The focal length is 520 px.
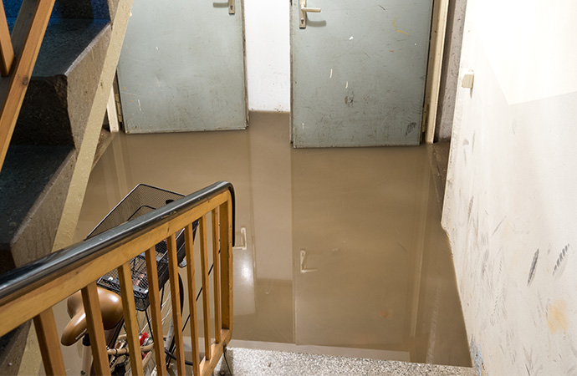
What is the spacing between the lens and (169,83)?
4.36 meters

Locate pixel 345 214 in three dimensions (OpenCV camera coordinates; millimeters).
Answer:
(371, 171, 3398)

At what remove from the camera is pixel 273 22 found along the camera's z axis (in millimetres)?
4648

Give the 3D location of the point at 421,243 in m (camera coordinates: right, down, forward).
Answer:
(0.79, 0.33, 3.10)

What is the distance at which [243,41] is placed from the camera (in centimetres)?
426

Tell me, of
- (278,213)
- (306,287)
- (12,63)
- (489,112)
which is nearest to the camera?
(12,63)

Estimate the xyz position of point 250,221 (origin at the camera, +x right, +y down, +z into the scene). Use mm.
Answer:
(-242, 215, 3336)

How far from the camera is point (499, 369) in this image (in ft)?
6.10

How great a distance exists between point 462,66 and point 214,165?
1.97 m

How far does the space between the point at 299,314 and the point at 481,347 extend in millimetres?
860

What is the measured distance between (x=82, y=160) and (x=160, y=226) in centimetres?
39

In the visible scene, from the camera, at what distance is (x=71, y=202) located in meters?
1.33

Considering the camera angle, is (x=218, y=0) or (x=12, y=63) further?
(x=218, y=0)

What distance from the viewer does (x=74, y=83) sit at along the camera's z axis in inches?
51.8

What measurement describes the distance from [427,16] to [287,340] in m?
2.67

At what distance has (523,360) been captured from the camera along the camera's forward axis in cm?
160

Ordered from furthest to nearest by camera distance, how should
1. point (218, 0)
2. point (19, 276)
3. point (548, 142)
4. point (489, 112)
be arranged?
point (218, 0), point (489, 112), point (548, 142), point (19, 276)

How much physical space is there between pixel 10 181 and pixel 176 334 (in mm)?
561

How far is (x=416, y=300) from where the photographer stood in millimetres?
2672

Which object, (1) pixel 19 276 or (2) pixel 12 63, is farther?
(2) pixel 12 63

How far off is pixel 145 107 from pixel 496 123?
10.2 feet

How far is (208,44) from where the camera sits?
425 centimetres

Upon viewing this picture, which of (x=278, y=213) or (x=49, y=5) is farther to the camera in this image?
(x=278, y=213)
